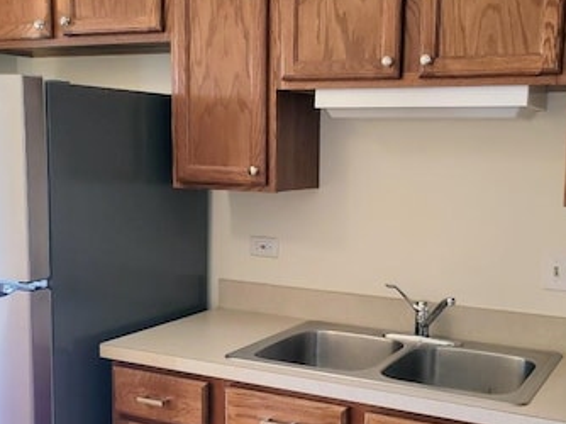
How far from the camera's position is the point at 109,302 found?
7.62 ft

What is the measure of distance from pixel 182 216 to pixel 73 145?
0.58 metres

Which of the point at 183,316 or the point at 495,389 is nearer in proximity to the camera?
the point at 495,389

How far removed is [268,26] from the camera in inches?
90.1

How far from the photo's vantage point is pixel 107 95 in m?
2.28

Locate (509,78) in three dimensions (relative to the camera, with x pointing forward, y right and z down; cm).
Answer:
(196, 59, -35)

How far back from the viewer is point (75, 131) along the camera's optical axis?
2162 mm

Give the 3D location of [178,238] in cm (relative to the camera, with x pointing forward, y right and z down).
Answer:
(263, -36, 9)

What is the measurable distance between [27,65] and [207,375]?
1673 millimetres

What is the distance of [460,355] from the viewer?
225 cm

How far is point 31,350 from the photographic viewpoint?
208 cm

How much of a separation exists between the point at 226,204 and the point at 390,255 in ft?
2.18

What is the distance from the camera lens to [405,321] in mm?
2442

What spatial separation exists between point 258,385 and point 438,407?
0.51m

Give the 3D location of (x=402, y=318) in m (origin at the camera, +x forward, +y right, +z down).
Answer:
(2.45, 0.39, 0.35)

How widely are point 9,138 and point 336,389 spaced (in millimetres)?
1078

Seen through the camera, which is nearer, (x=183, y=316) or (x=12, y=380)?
(x=12, y=380)

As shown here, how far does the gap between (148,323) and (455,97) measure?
1219 mm

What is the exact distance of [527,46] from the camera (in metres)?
1.92

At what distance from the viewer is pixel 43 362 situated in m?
2.10
